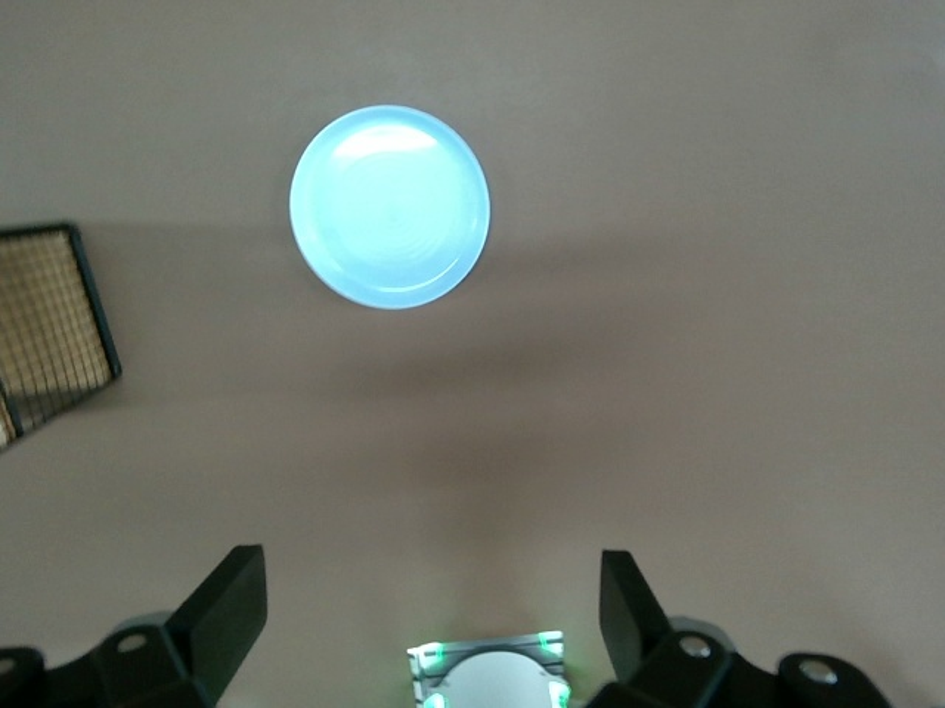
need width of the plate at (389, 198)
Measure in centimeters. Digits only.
18.7

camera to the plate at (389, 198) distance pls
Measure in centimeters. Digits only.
54.7

